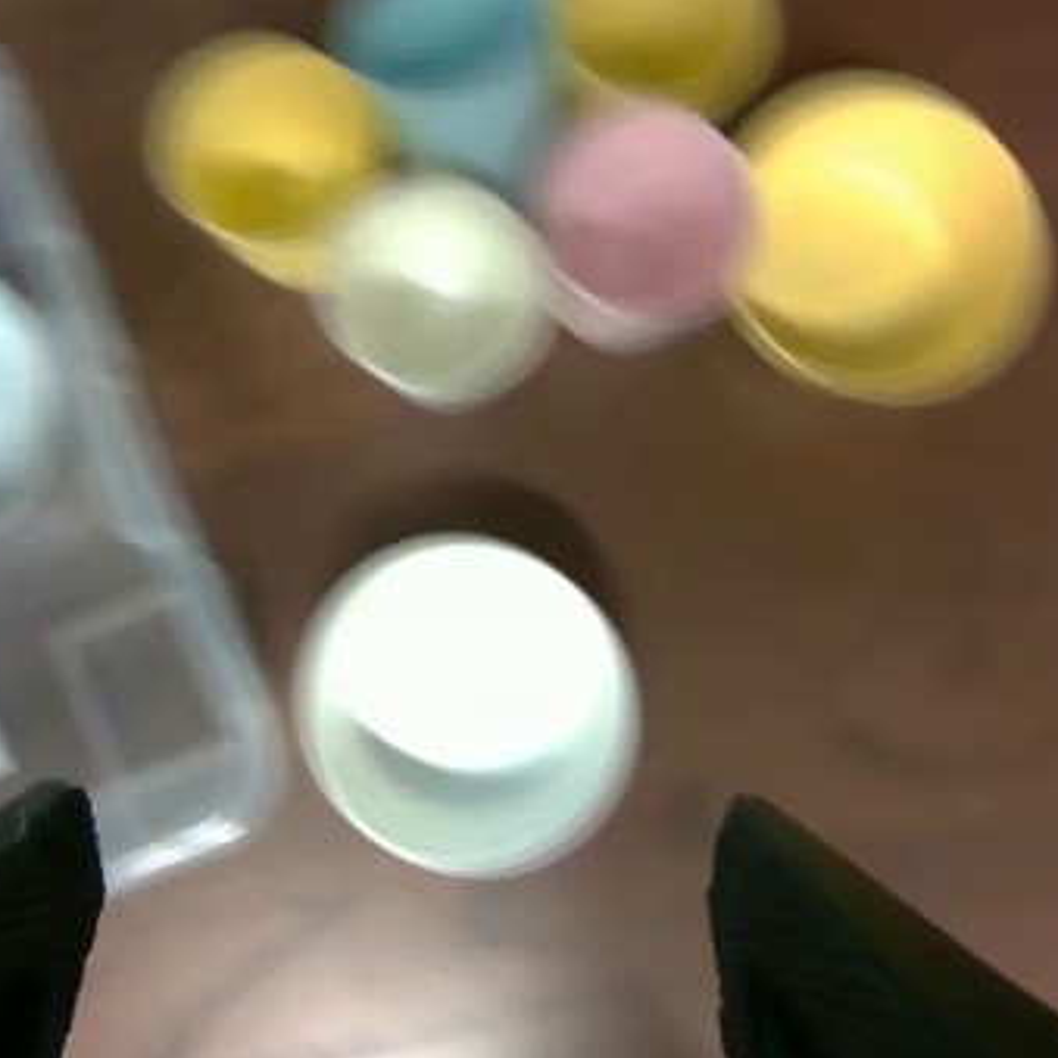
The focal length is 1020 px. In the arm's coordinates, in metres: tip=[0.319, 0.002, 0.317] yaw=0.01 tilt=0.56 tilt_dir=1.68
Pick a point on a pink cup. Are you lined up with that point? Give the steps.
Pink cup: pixel (644, 195)
Spot straight below the gripper: (441, 685)
Offset right in the picture ≈ 0.072 m
Offset up in the picture ≈ 0.175 m
Picture right, in the arm's axes = (cos(yaw), sin(yaw)) = (cos(0.01), sin(0.01)) = (1.000, 0.010)
Picture up, in the arm's axes = (-sin(yaw), cos(yaw)) = (-0.010, 1.000)
Move = offset right × picture right + offset up × picture up = 0.072 × (1.000, 0.010) + 0.175 × (-0.010, 1.000) = (0.070, 0.176) m
Goal = tip + move = (0.319, 0.002) + (0.070, 0.176) = (0.389, 0.178) m
Distance to move = √(0.070² + 0.176²) = 0.189 m
Lined up (within 0.02 m)? 0.189 ≥ 0.02, so no
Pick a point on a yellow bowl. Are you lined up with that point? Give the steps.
Yellow bowl: pixel (894, 285)
Spot straight below the gripper: (441, 685)
Offset right in the picture ≈ 0.189 m
Offset up in the picture ≈ 0.166 m
Picture right, in the arm's axes = (cos(yaw), sin(yaw)) = (cos(0.01), sin(0.01)) = (1.000, 0.010)
Picture up, in the arm's axes = (-sin(yaw), cos(yaw)) = (-0.010, 1.000)
Move = offset right × picture right + offset up × picture up = 0.189 × (1.000, 0.010) + 0.166 × (-0.010, 1.000) = (0.187, 0.168) m
Goal = tip + move = (0.319, 0.002) + (0.187, 0.168) = (0.506, 0.170) m
Distance to move = √(0.187² + 0.168²) = 0.251 m
Lined up (within 0.02 m)? 0.251 ≥ 0.02, so no
